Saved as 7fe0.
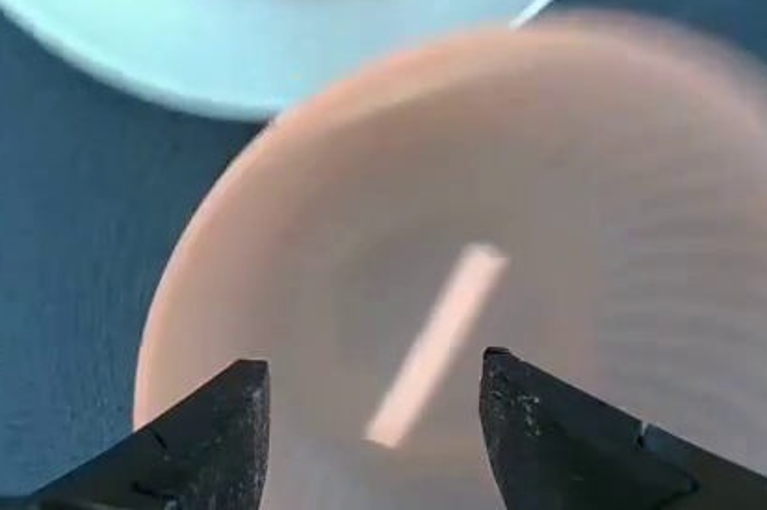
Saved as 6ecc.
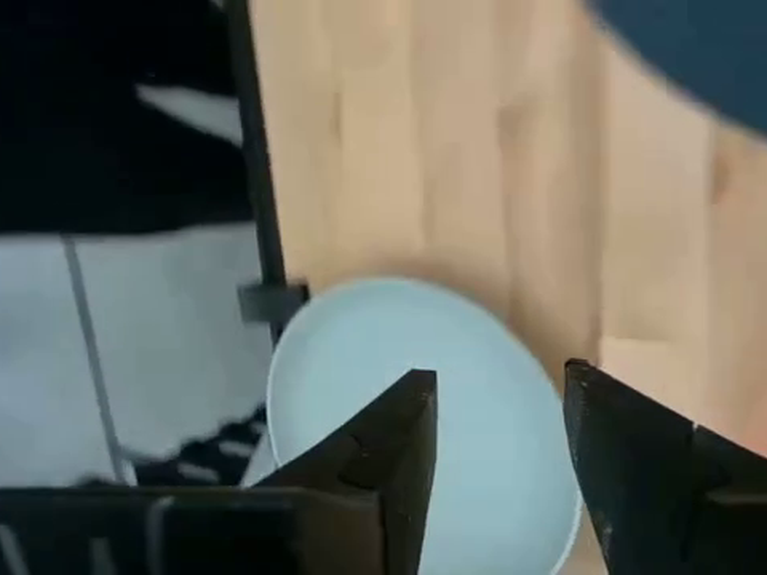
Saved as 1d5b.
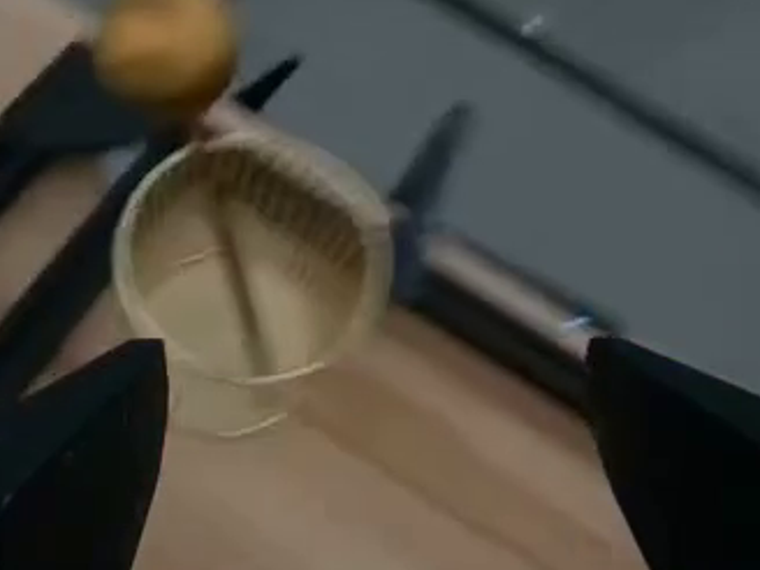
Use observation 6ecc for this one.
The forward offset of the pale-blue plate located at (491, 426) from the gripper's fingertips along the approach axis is 14cm.
